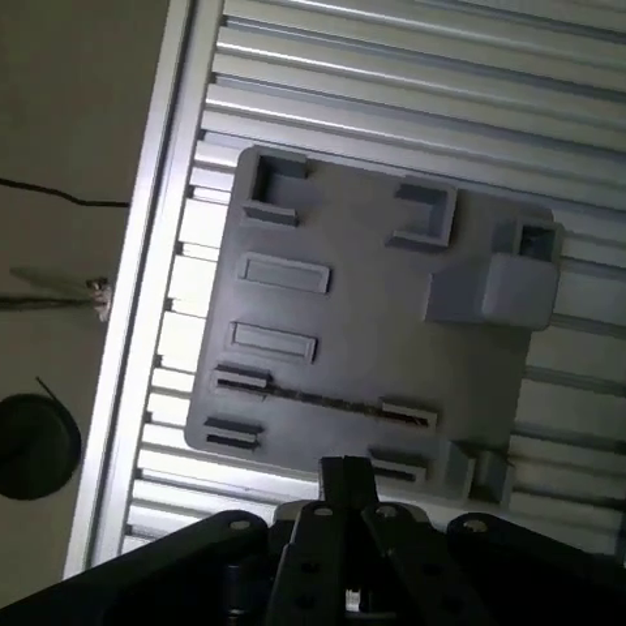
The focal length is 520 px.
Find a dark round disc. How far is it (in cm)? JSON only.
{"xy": [29, 447], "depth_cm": 113.7}
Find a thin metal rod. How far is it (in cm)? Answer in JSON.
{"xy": [3, 298], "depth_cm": 54.7}
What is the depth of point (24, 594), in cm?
117.7
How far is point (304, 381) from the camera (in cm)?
34.6
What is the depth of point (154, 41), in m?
1.141
